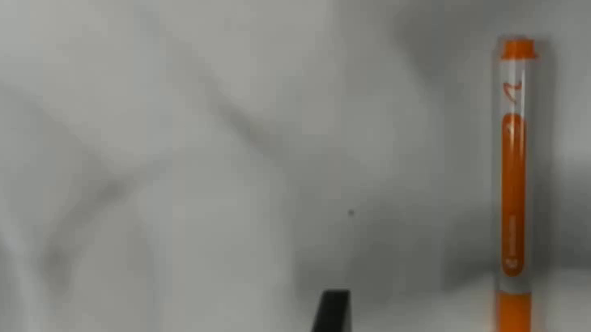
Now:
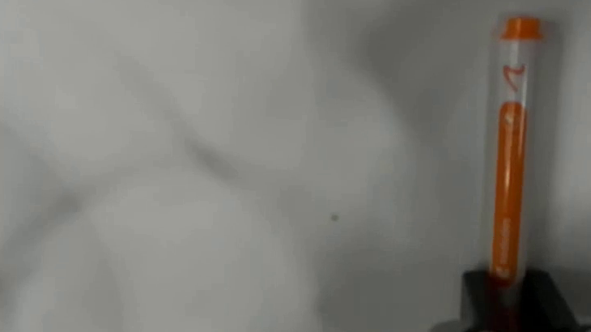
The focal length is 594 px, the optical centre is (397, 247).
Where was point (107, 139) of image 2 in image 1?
[151, 134]
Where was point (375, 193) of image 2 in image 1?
[387, 186]
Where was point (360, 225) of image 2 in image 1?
[374, 214]
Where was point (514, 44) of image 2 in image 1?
[512, 63]
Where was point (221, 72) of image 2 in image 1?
[254, 76]
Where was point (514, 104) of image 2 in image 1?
[514, 115]
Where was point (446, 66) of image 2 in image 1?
[453, 75]
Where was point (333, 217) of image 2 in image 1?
[349, 206]
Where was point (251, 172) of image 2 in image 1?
[278, 165]
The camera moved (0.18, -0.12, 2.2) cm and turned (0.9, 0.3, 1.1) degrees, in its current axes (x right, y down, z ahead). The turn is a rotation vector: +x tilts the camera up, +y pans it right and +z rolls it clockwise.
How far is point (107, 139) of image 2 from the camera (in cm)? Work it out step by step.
In image 1: (151, 134)
Lens distortion: small
With the camera's turn undone = (151, 134) rotated by (-0.9, -0.3, -1.1) degrees = (146, 148)
Parallax in x = 146 - 107 = 39 px
Pixels from centre = 146 - 397 = -251 px
Depth = (focal length * move right - pixels from centre * move ahead) / parallax = (594 * 0.18 - (-251) * 2.2) / 39 = (106.92 - (-552.2)) / 39 = 659.12 / 39 = 16.9 cm
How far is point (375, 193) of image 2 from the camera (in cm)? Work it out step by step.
In image 1: (387, 186)
Lens distortion: small
With the camera's turn undone = (387, 186) rotated by (-0.9, -0.3, -1.1) degrees = (383, 196)
Parallax in x = 383 - 375 = 8 px, too small to triangulate
Depth by eye: about 16.8 cm
